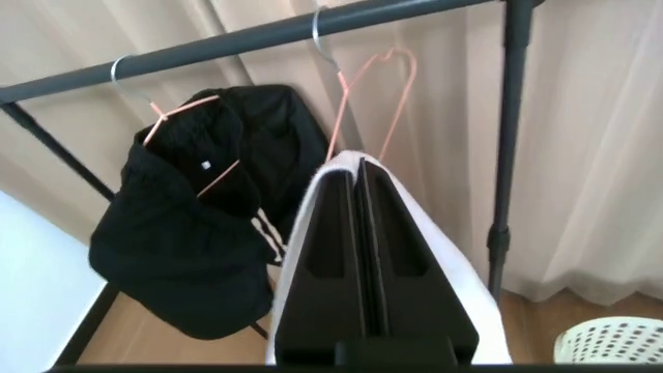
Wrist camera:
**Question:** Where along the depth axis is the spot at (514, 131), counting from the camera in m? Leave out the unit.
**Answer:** 0.357

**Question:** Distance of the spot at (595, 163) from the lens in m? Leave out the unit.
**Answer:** 0.651

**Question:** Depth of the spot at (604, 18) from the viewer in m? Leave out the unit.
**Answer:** 0.477

